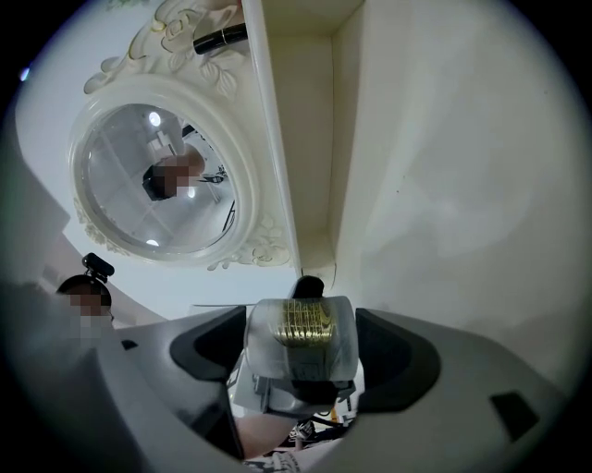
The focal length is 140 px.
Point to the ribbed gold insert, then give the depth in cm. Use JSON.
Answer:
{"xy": [301, 331], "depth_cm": 8.9}

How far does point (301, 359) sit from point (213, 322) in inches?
2.59

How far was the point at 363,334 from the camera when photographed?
8.3cm

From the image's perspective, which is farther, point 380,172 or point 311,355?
point 380,172

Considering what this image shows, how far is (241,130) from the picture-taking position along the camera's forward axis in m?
0.173

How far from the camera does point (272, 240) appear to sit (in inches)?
14.95

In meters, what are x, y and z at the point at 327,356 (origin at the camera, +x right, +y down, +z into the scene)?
(0.022, 0.084, 0.081)

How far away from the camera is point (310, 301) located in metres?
0.100

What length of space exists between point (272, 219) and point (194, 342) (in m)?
0.292

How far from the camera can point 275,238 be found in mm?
376

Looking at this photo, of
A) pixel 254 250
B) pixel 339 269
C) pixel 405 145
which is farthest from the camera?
pixel 254 250

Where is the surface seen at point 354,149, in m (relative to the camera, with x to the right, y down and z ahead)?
(0.070, -0.109, 0.147)

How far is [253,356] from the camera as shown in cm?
8.3

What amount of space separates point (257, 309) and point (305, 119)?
24.4 centimetres

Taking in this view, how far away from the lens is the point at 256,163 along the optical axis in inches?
8.53

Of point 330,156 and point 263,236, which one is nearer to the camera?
point 330,156

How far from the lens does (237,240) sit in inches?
13.82

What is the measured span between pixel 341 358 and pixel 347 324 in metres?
0.026
